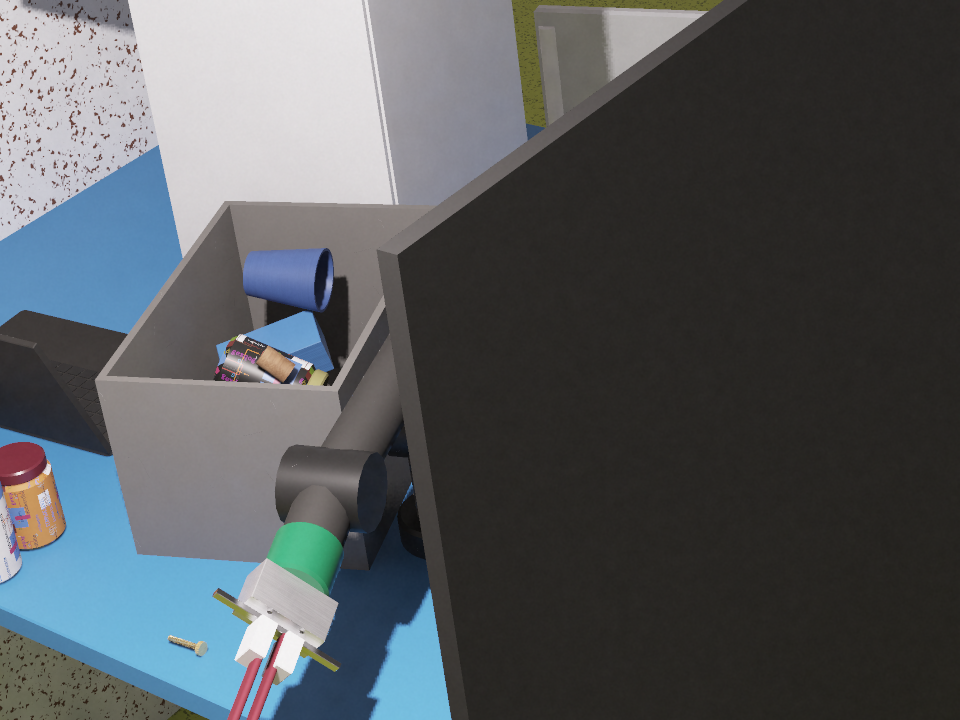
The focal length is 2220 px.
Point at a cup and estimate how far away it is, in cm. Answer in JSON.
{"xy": [291, 277], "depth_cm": 240.7}
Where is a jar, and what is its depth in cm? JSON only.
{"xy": [31, 495], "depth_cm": 234.9}
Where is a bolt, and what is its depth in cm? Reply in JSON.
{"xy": [197, 647], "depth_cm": 219.2}
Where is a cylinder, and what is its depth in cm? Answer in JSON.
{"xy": [275, 364], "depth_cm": 230.9}
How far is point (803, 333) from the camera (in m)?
2.208
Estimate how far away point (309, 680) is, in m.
2.148
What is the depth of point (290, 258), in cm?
241.5
